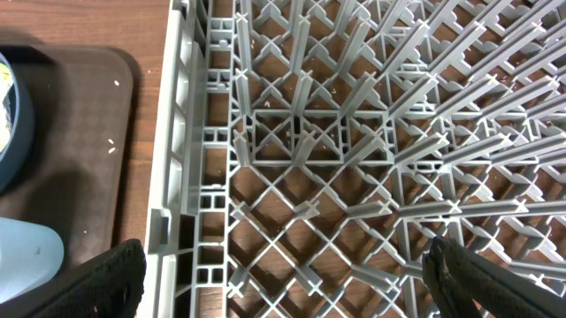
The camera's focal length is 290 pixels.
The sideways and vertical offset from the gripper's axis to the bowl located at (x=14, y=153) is 24cm left and 3cm down.
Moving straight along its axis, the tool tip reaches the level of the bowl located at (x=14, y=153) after 16cm.
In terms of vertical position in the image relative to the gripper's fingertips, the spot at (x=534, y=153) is further up.
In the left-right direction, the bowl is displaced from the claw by 24cm left.
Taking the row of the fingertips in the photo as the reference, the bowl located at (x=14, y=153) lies above it.
